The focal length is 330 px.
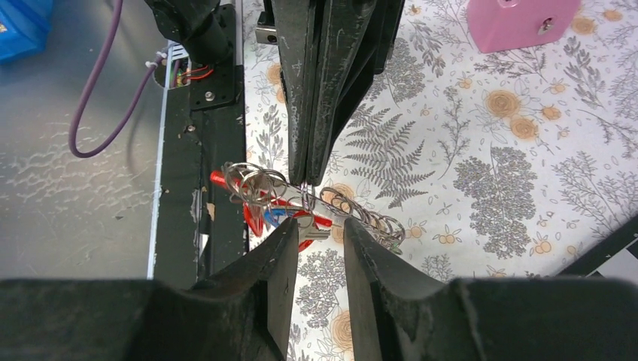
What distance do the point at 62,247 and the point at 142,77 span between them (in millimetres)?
280

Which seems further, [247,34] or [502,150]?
[247,34]

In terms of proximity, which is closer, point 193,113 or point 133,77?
point 193,113

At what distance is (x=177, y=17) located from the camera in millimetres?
391

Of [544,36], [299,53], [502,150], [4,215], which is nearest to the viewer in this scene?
[299,53]

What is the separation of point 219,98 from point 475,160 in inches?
13.98

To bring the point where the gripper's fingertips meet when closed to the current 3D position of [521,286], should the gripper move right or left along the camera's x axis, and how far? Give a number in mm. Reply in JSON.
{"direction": "right", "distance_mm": 21}

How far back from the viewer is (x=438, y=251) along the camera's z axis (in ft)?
1.165

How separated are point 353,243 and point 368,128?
0.327 metres

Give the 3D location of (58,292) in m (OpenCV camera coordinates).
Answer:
(-0.027, 0.011, 0.033)

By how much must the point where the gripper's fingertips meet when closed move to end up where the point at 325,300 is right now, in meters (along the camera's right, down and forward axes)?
(0.004, 0.109, 0.207)

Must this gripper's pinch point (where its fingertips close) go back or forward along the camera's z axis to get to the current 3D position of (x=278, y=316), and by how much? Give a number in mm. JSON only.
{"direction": "back", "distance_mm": 61}

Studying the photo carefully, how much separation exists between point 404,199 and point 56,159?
51.6 cm

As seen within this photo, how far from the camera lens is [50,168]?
19.18 inches

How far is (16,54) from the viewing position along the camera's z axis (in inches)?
22.50

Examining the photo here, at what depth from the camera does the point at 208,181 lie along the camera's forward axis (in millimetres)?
433

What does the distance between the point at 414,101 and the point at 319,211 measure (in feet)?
1.004

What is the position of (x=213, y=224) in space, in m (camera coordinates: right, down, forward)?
(-0.137, 0.051, 0.410)

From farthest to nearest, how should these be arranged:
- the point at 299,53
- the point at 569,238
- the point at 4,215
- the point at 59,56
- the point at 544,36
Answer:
the point at 59,56
the point at 4,215
the point at 544,36
the point at 569,238
the point at 299,53

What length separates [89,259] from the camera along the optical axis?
0.421 meters

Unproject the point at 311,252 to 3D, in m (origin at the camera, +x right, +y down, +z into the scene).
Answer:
(-0.012, 0.079, 0.378)

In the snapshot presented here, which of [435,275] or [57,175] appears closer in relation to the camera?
[435,275]

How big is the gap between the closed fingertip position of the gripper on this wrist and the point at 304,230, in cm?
2.8

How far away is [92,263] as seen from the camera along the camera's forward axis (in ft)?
1.371

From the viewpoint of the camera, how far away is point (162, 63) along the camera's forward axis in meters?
0.526

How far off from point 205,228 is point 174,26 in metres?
0.255

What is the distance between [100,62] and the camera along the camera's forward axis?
35.1 centimetres
